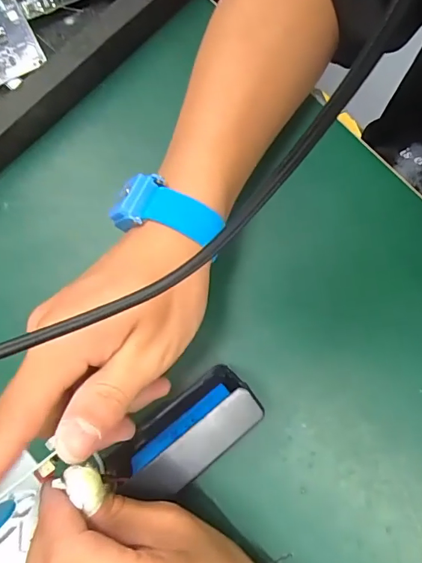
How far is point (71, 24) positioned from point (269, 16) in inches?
6.01

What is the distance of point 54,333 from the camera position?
0.156 m

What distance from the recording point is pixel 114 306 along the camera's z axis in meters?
0.163

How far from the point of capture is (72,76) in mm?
293

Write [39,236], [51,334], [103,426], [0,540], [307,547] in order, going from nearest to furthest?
[51,334] < [103,426] < [0,540] < [307,547] < [39,236]

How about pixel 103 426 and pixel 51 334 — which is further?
pixel 103 426

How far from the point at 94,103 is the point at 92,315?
8.22 inches

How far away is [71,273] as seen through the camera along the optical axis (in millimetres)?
293

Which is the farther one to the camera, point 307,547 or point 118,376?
point 307,547

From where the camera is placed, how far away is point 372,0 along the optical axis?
0.261m

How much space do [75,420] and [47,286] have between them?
0.445 ft

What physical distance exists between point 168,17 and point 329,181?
166 mm

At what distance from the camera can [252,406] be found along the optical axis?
235 millimetres

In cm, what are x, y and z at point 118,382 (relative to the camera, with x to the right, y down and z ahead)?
(-3.8, 4.2, 18.8)

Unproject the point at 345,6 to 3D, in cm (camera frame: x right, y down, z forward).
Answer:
(8.5, -17.1, 26.6)

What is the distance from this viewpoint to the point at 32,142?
0.304m

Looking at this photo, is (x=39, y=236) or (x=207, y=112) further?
(x=39, y=236)

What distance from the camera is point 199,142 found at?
0.793ft

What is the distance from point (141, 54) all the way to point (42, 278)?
0.574ft

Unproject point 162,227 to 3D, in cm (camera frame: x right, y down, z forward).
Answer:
(-2.4, -2.7, 22.4)

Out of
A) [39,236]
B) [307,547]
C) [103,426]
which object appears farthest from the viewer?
[39,236]

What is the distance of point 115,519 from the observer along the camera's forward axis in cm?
19.2

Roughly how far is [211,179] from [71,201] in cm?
10.9
